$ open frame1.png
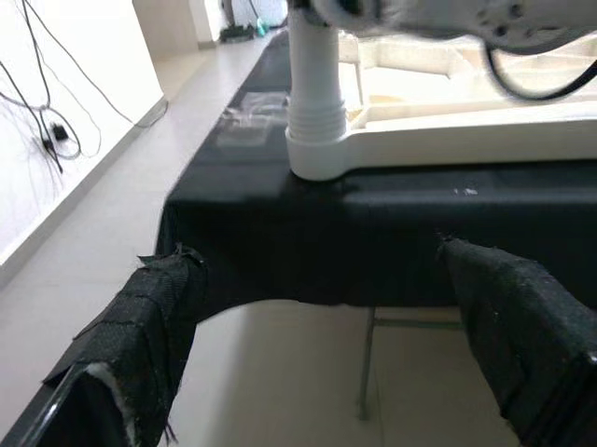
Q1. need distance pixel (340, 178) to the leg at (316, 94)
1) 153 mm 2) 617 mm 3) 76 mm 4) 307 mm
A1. 3

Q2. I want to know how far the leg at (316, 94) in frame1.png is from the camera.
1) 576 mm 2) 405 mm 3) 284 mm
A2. 3

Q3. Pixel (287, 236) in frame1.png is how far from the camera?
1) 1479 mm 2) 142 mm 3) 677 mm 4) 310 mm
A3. 4

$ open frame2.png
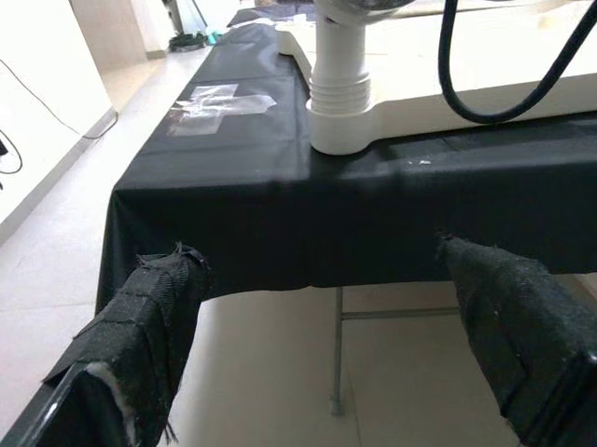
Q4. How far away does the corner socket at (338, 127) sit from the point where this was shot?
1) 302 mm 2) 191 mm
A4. 1

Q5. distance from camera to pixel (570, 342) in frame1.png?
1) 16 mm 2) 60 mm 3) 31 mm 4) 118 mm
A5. 2

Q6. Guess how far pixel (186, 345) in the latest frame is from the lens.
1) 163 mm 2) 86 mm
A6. 2

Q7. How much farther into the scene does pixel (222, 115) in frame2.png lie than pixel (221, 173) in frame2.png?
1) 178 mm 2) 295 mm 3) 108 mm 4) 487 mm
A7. 3

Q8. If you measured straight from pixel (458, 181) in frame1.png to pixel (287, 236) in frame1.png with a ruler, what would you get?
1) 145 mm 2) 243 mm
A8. 1

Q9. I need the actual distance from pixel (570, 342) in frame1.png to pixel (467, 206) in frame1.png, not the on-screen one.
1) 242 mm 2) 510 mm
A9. 1

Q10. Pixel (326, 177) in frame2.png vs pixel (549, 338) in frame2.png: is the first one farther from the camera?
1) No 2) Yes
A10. 2

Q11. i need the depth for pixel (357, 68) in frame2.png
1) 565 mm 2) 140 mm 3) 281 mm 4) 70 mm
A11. 3

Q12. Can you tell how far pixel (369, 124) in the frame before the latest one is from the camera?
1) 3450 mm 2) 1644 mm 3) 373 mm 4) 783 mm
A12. 3

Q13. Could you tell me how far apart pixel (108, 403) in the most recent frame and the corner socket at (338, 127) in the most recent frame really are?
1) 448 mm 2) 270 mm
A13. 2

